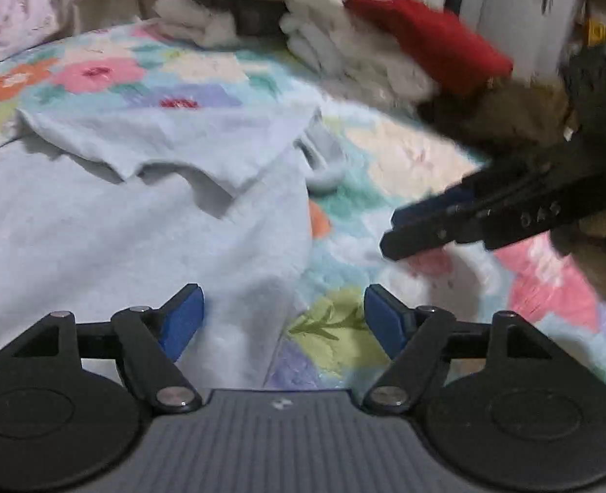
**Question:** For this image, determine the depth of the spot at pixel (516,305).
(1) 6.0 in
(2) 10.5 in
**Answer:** 2

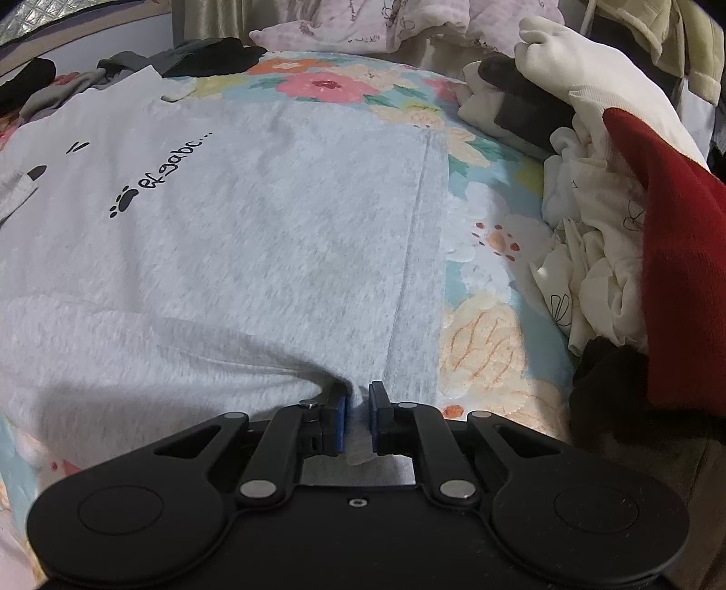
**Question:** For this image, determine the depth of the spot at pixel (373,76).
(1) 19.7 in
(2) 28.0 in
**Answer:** 1

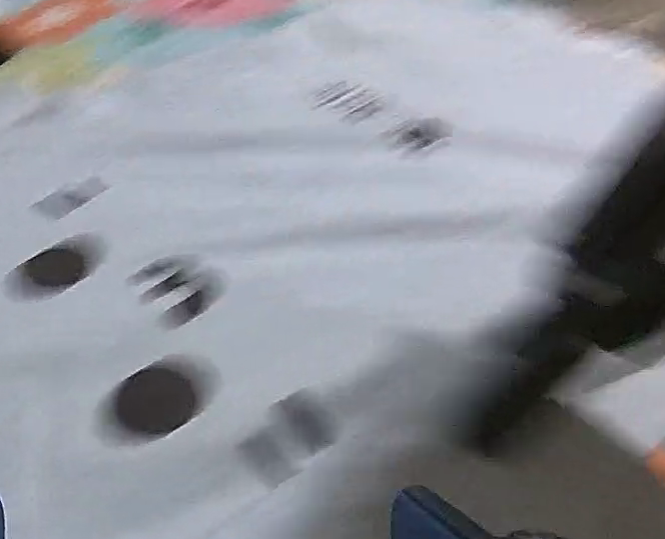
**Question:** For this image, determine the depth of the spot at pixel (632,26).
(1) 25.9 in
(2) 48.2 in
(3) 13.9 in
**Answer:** 1

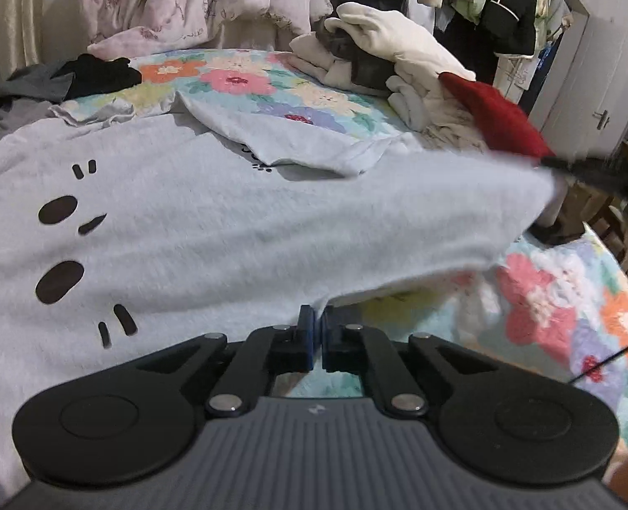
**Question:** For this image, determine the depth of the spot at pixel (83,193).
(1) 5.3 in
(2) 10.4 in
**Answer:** 2

